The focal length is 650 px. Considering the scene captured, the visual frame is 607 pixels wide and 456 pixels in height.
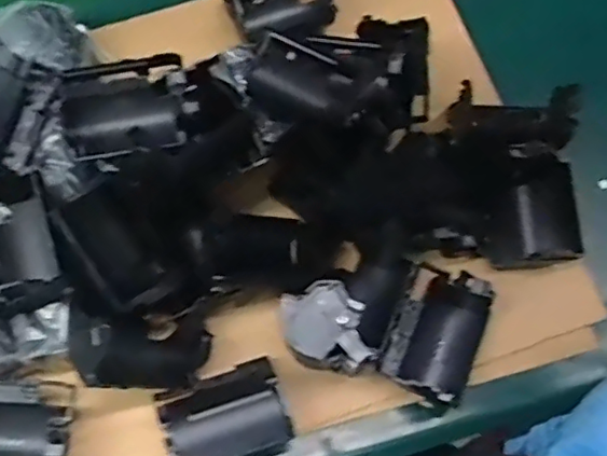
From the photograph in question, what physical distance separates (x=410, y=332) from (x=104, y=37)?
0.28 m

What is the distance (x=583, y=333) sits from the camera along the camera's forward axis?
0.40 m

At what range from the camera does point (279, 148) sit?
1.275 feet

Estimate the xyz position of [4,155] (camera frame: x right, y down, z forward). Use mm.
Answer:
(-166, -40, 352)

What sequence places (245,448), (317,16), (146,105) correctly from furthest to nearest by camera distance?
(317,16) → (146,105) → (245,448)

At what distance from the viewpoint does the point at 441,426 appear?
374 millimetres

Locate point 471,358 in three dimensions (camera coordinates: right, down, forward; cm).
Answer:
(10.1, 7.9, 39.2)

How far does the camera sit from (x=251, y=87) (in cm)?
39.0

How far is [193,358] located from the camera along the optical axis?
1.254ft

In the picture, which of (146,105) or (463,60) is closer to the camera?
(146,105)

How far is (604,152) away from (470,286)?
158 mm

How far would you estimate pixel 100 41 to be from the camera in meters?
0.43

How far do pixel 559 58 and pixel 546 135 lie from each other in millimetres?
98

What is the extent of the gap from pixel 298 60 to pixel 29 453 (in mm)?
277

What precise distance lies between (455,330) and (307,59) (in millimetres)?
189

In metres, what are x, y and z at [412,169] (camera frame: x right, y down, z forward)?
(0.067, -0.036, 0.405)

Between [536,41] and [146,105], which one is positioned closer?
[146,105]

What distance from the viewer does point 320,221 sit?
0.40 metres

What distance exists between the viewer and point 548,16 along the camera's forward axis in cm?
45.8

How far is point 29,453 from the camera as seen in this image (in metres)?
0.34

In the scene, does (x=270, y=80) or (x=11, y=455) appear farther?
(x=270, y=80)

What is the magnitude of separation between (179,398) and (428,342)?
5.91 inches

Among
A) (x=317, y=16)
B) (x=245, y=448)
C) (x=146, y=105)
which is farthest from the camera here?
(x=317, y=16)
